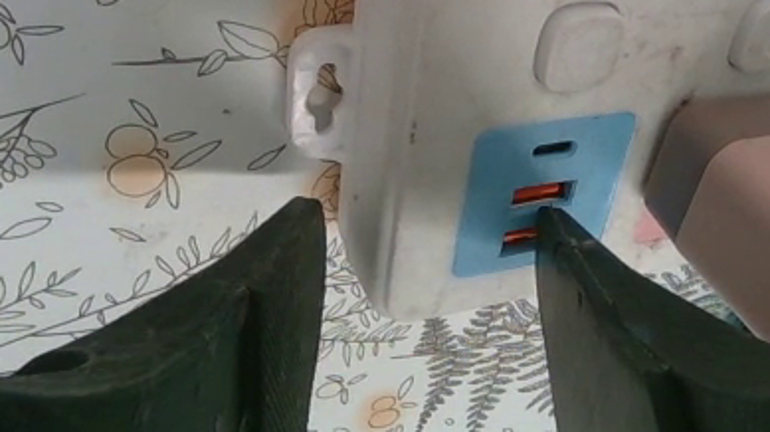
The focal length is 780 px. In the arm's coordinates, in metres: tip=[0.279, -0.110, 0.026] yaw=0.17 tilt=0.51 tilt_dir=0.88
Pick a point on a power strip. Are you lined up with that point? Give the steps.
Power strip: at (517, 10)
Spot straight below the gripper: (426, 218)
Error right in the picture ≈ 0.011 m
Error up in the picture ≈ 0.046 m
Picture right, in the arm's axes = (cos(yaw), sin(yaw)) = (cos(0.17), sin(0.17)) = (0.986, 0.169)
Picture up, in the arm's axes = (-sin(yaw), cos(yaw)) = (-0.169, 0.986)
Move = error right × picture right + error up × picture up = 0.011 × (0.986, 0.169) + 0.046 × (-0.169, 0.986) = (0.003, 0.047) m
Goal = tip + move = (0.279, -0.110) + (0.003, 0.047) = (0.282, -0.063) m
Distance to move = √(0.003² + 0.047²) = 0.047 m
Lined up (within 0.02 m)? 0.047 ≥ 0.02, so no
